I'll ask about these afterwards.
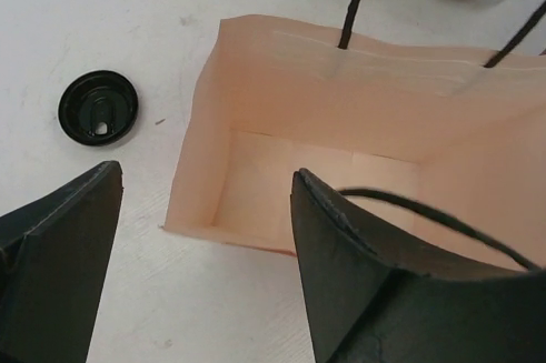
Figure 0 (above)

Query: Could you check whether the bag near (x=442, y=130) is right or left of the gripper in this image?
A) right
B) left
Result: A
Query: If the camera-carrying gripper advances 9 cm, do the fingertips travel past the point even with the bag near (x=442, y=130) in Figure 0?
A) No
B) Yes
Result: A
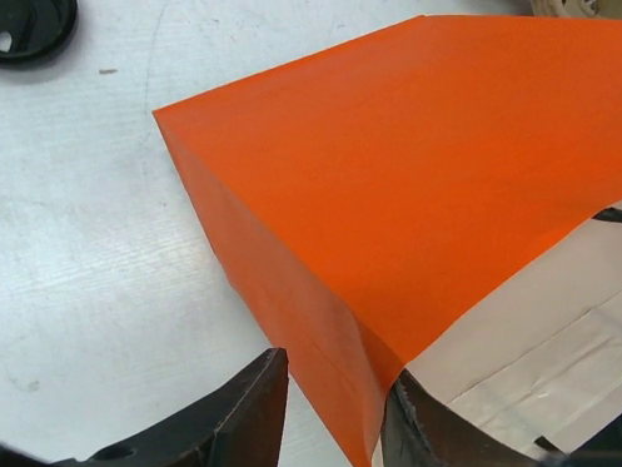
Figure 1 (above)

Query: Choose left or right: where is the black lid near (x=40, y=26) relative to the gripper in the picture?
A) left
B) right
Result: A
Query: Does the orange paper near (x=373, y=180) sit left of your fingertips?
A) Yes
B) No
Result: B
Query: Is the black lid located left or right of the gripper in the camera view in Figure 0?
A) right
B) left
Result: B
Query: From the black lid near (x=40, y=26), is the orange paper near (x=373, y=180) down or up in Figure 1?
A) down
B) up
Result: A
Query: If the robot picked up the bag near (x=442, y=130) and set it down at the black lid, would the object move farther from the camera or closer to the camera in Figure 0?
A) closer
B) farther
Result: B
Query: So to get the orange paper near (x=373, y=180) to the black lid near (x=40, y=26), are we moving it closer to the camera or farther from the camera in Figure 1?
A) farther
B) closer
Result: A
